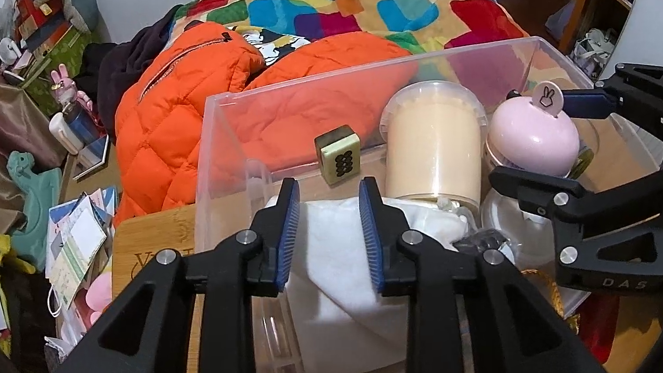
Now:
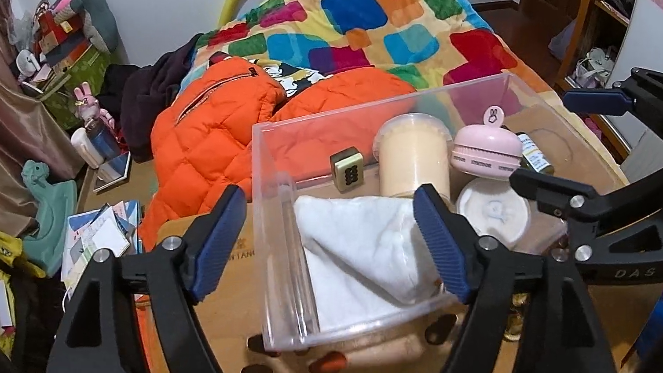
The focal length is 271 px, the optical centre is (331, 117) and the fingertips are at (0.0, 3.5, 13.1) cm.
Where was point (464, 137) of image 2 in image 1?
[504, 119]
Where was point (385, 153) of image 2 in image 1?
[395, 135]
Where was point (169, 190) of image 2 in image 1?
[129, 179]
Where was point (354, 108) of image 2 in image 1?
[340, 73]
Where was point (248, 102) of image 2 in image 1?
[217, 71]
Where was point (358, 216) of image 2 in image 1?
[352, 230]
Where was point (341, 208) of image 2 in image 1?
[328, 215]
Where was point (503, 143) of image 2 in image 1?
[558, 135]
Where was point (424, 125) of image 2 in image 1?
[451, 97]
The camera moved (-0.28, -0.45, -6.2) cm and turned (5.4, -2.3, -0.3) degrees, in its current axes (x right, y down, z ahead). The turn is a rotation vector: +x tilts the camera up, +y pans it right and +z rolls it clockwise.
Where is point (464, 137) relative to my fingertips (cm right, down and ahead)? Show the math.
Same point in image 1: (504, 119)
Lens distortion: too large to triangulate
Depth: about 18.8 cm
Right of the camera: about 10.2 cm
Down from the camera: about 1.5 cm
From the fingertips = (right, down, depth) - fingertips = (10.2, 1.5, 18.8) - (0.0, 3.5, 13.1) = (10.2, -2.0, 5.7) cm
Is that point where the fingertips would close? no
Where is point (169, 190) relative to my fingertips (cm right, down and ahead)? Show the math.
Same point in image 1: (129, 179)
Lens distortion: too large to triangulate
Depth: about 29.1 cm
Right of the camera: about -20.6 cm
Down from the camera: about 9.3 cm
From the fingertips = (right, down, depth) - fingertips = (-20.6, 9.3, 29.1) - (0.0, 3.5, 13.1) = (-20.6, 5.8, 16.0) cm
Is that point where the fingertips would close? no
